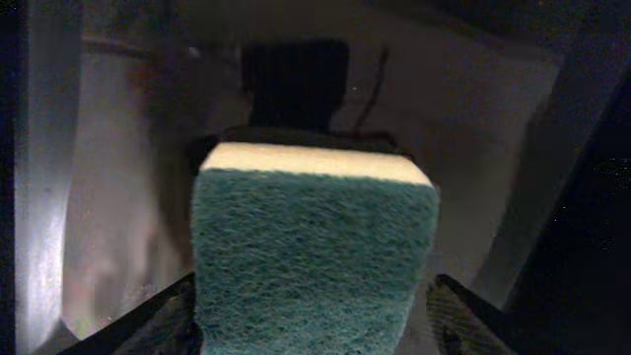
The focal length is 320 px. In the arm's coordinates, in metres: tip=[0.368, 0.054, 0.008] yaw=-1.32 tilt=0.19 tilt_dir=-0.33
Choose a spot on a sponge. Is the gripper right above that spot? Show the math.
Sponge: at (315, 227)
Going straight down, the gripper lands at: (314, 291)
Offset right in the image ≈ -0.002 m
Offset up in the image ≈ 0.026 m
Image right, in the arm's axes = (cos(yaw), sin(yaw)) = (cos(-1.32), sin(-1.32)) = (0.248, -0.969)
Image up, in the arm's axes = (-sin(yaw), cos(yaw)) = (0.969, 0.248)
Move = offset right × image right + offset up × image up = -0.002 × (0.248, -0.969) + 0.026 × (0.969, 0.248) = (0.025, 0.008) m
Target = tip + move = (0.368, 0.054) + (0.025, 0.008) = (0.393, 0.062) m
Distance to move = √(0.025² + 0.008²) = 0.026 m
Lined up (within 0.02 m)? 0.026 ≥ 0.02, so no
